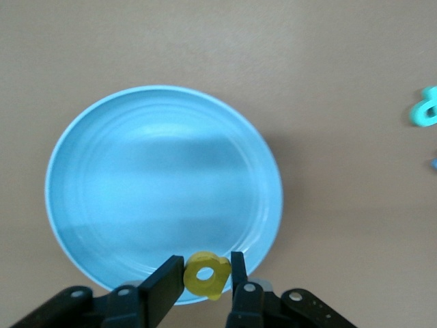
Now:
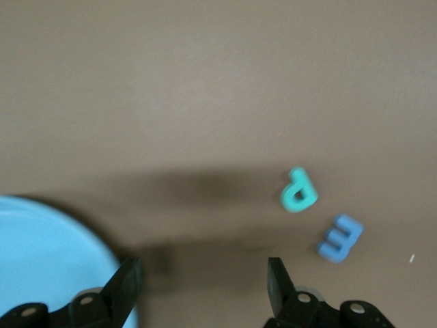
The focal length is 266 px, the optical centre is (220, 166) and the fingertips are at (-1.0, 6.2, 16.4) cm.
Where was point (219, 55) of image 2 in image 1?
out of view
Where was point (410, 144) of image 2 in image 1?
out of view
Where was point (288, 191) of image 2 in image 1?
[421, 108]
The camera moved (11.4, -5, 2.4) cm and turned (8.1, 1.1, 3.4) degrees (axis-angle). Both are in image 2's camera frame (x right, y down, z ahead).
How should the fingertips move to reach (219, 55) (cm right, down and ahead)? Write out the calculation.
In image 1: out of view, so can't triangulate
Depth by eye ≈ 20.7 cm
Right of the camera ≈ -0.1 cm
Down from the camera ≈ -8.8 cm
From the fingertips = (right, down, depth) − fingertips = (-0.1, -8.8, 20.7) − (-1.0, 6.2, 16.4) = (0.9, -15.0, 4.3) cm
Is that point where the fingertips would close? no
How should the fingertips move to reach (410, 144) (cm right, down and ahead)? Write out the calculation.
In image 1: out of view, so can't triangulate
Depth by eye ≈ 22.4 cm
Right of the camera ≈ 16.2 cm
Down from the camera ≈ -1.9 cm
From the fingertips = (right, down, depth) − fingertips = (16.2, -1.9, 22.4) − (-1.0, 6.2, 16.4) = (17.2, -8.1, 6.0) cm
Is that point where the fingertips would close? no
